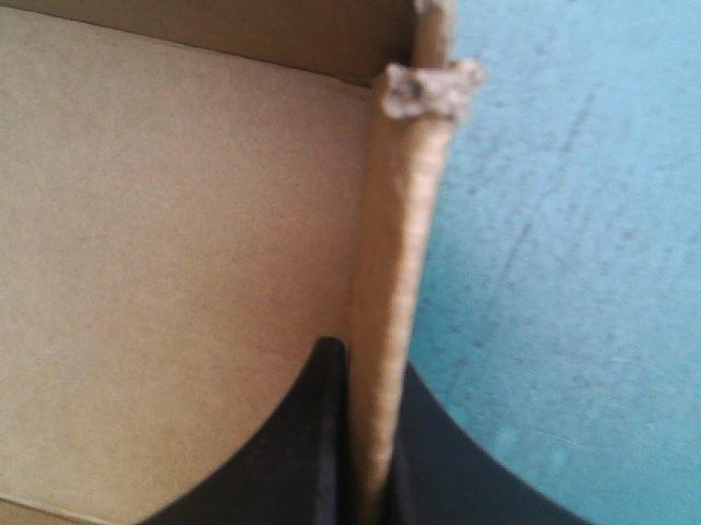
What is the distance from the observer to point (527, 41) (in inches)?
8.05

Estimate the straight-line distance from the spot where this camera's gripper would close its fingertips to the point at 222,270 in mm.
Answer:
78

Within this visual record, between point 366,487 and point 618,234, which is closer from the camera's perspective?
point 366,487

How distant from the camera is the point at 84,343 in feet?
0.626

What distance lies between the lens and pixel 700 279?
0.664 ft

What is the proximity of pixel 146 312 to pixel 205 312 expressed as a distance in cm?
2.1

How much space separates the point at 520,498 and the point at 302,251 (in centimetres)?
12.3

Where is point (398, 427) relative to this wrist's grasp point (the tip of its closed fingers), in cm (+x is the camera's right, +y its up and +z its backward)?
(0.6, 0.3, 4.0)

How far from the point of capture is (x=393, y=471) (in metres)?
0.072

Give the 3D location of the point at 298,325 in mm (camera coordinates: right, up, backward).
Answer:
(-17, -30, -184)

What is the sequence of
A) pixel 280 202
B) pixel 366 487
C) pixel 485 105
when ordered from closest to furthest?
pixel 366 487 < pixel 280 202 < pixel 485 105

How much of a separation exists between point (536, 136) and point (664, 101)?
47 mm

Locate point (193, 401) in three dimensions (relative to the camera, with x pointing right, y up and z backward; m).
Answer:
(-0.055, -0.058, -0.191)

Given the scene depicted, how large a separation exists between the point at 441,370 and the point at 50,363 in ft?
0.467

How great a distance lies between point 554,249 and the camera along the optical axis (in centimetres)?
20.6

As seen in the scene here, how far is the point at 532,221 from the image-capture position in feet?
0.676

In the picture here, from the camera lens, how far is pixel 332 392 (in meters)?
0.094

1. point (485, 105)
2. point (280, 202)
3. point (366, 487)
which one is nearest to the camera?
point (366, 487)

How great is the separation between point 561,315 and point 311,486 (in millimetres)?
164

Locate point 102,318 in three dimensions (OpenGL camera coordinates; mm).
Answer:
(-86, -28, -189)

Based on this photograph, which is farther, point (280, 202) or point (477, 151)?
point (477, 151)

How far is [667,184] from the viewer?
202 mm

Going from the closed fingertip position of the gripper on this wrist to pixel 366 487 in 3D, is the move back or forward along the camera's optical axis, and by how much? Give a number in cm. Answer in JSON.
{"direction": "back", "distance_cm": 4.0}

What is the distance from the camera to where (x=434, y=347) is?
21.0cm

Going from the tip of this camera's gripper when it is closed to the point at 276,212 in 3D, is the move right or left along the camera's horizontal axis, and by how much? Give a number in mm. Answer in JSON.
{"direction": "left", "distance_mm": 25}

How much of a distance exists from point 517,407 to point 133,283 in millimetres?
149
